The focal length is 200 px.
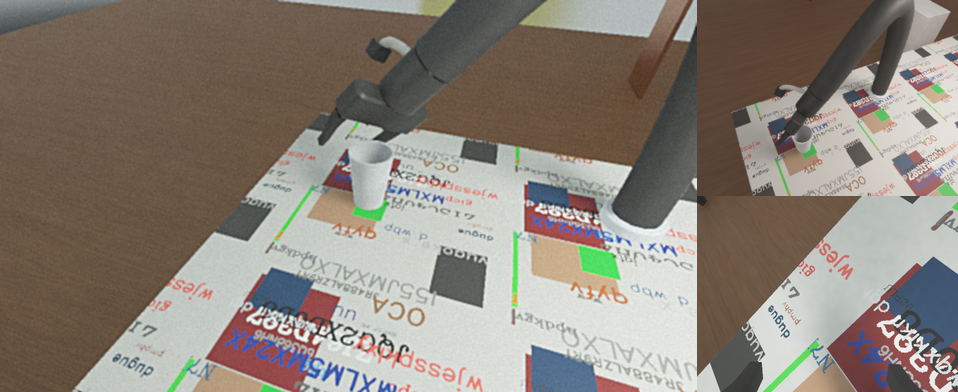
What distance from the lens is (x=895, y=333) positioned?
19.4 centimetres

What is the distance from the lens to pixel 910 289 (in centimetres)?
19.7

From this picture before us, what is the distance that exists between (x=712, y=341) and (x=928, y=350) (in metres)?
1.654

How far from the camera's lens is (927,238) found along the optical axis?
20.1 centimetres

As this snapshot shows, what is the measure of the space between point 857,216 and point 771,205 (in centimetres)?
149.5

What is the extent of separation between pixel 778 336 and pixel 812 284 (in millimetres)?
80

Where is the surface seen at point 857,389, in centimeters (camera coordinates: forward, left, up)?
(19.8, -3.0, -9.5)

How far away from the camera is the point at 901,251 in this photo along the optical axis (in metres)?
0.209

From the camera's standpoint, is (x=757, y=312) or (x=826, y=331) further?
(x=757, y=312)

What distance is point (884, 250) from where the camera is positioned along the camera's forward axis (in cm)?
21.8

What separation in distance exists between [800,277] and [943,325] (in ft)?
0.556

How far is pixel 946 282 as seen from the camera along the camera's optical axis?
0.185 m

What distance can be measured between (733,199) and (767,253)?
78.3 centimetres

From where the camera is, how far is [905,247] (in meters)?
0.209

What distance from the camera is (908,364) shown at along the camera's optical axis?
7.22 inches

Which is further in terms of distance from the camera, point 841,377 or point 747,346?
point 747,346

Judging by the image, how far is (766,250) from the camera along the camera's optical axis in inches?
57.10

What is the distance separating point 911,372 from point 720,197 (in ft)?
7.446

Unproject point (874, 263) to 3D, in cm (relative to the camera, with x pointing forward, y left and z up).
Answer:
(22.0, -5.2, 3.4)

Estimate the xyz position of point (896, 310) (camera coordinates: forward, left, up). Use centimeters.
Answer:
(19.8, -6.9, -1.7)
